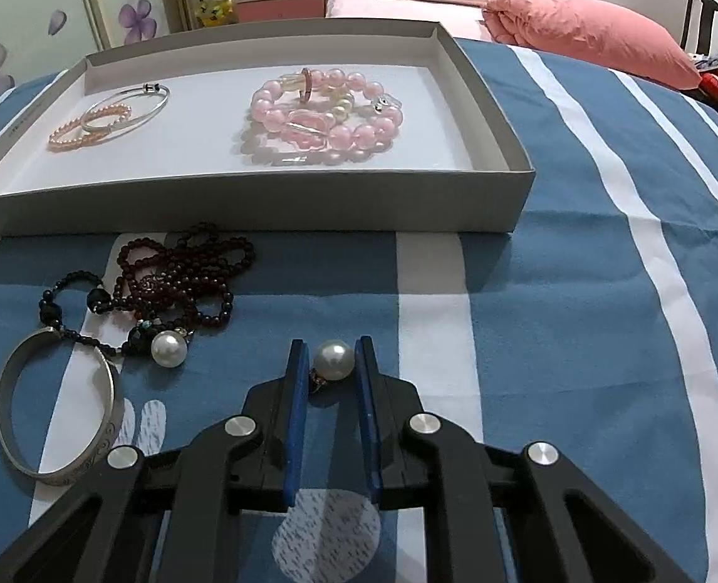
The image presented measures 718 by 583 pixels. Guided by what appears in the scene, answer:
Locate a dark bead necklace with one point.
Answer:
[182,273]

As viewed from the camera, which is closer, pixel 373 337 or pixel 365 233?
pixel 373 337

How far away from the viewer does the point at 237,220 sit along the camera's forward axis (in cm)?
15.5

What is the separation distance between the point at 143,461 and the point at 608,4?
1.558 metres

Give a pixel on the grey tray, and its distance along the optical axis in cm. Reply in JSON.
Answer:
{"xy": [239, 211], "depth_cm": 15.0}

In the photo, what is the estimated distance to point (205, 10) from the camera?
1.551 metres

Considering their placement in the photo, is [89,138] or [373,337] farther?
[89,138]

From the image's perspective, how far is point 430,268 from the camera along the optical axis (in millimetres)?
155

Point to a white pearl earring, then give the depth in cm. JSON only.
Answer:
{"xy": [332, 361], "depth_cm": 12.3}

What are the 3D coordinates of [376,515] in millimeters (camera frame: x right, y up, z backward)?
(6, -69, -104)

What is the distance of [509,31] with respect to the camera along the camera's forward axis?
3.254 feet

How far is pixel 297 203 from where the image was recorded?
148mm

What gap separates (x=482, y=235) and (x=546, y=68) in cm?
25.3

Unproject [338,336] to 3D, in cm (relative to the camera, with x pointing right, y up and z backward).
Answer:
(-0.7, -1.6, -13.8)

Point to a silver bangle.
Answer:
[57,411]

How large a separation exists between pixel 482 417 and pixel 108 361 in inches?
5.30

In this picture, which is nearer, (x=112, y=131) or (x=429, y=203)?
(x=429, y=203)

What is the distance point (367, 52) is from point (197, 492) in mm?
310

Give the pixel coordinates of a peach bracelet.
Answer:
(107,117)

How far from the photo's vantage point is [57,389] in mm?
118

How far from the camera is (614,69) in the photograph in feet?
2.742

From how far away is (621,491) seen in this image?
10.2 centimetres
